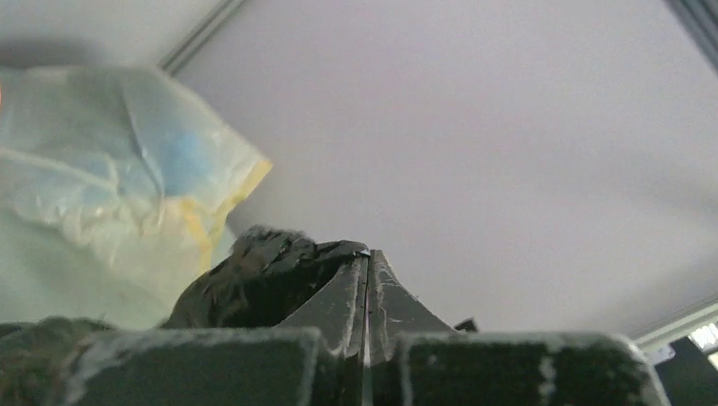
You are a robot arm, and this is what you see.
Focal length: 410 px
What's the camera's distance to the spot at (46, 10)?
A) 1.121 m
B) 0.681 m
B) 0.681 m
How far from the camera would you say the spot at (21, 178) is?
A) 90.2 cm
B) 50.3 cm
B) 50.3 cm
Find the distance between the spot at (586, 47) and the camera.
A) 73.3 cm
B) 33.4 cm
A) 73.3 cm
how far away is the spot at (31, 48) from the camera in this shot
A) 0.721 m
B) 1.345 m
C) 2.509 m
A) 0.721 m
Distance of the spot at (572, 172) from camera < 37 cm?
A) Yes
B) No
B) No
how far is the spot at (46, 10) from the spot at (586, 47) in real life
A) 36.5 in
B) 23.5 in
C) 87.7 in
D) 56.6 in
A) 36.5 in
